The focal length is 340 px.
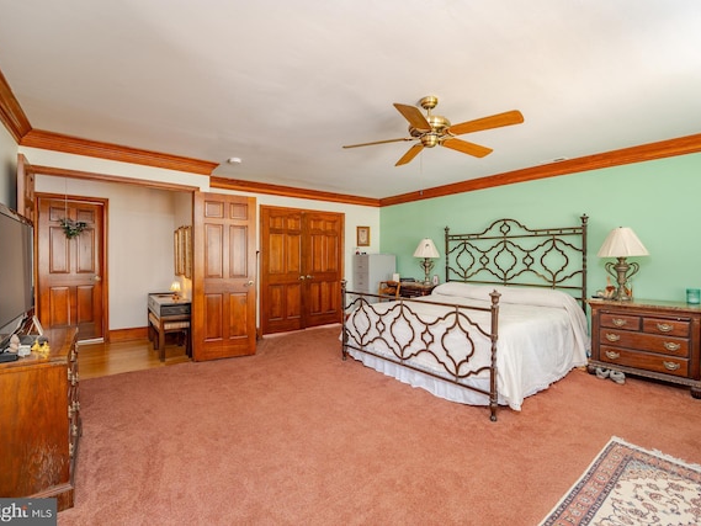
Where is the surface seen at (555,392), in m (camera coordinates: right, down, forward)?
(1.89, 1.19, 3.06)

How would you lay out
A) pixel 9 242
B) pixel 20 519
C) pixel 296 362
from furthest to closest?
pixel 296 362 → pixel 9 242 → pixel 20 519

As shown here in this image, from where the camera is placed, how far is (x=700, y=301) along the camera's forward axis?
10.3ft

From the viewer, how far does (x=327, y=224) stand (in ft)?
20.8

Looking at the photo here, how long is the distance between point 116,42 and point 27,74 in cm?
88

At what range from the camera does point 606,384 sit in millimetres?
3201

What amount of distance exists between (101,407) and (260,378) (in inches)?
51.9

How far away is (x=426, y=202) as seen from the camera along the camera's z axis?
593 cm

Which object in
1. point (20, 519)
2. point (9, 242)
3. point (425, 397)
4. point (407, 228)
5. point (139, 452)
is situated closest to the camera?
point (20, 519)

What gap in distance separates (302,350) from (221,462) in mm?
2565

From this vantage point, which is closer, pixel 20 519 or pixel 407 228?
pixel 20 519

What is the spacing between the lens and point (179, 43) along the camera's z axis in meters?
1.92

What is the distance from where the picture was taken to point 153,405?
2980mm

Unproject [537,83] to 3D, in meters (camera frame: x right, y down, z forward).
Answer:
(1.27, -1.21, 2.25)

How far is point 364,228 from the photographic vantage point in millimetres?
6819

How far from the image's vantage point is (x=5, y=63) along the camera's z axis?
85.6 inches

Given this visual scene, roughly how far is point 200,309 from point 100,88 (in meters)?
2.49

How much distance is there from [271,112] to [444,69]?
140cm

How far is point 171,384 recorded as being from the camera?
3466mm

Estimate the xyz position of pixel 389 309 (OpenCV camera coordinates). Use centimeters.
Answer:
(44, 51, 369)

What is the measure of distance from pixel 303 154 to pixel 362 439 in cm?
295

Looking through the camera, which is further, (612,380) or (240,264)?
(240,264)

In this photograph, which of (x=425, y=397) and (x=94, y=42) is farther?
(x=425, y=397)
